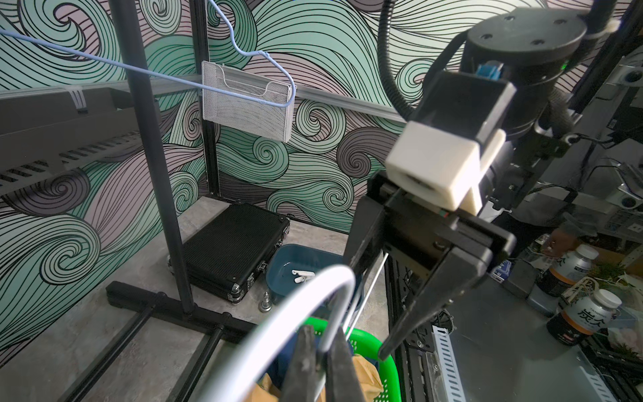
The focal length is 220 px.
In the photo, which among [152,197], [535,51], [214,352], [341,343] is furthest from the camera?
[152,197]

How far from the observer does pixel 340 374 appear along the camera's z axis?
66 millimetres

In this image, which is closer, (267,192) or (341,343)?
(341,343)

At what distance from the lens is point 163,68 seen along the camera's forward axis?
23.49 inches

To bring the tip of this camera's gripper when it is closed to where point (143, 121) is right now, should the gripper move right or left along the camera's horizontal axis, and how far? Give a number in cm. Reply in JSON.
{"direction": "left", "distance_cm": 21.5}

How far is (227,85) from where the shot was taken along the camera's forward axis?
65.5 cm

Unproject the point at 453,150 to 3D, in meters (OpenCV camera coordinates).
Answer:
(0.051, -0.019, 0.085)

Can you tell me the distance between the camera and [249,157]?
851 mm

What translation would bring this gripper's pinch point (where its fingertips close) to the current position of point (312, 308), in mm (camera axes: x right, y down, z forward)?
(-1, -24, -34)

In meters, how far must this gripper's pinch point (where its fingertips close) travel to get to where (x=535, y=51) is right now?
0.18

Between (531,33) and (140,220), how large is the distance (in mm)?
823

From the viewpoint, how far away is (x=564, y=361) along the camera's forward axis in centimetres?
57.8

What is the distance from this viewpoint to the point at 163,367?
1.423ft

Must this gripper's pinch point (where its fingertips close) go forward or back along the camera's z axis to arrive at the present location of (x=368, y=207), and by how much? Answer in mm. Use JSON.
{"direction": "forward", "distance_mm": 78}

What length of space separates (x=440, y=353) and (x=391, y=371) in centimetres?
21.5

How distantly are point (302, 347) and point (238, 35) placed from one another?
813 mm

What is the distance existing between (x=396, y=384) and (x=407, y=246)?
322 mm

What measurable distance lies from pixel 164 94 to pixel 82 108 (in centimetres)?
23.9

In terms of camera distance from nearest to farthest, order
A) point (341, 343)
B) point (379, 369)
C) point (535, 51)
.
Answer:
point (341, 343) < point (535, 51) < point (379, 369)

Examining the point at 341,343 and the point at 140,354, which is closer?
the point at 341,343

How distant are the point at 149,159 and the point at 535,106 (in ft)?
1.30

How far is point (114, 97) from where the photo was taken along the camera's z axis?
0.46 meters

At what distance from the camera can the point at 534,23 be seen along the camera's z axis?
0.444ft

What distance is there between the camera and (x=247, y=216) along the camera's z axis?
2.359ft

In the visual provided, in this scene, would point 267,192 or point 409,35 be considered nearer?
point 409,35

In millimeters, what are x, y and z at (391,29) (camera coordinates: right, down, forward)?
(194, -428, 586)

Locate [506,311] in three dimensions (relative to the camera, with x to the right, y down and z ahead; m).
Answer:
(0.561, 0.295, 0.666)
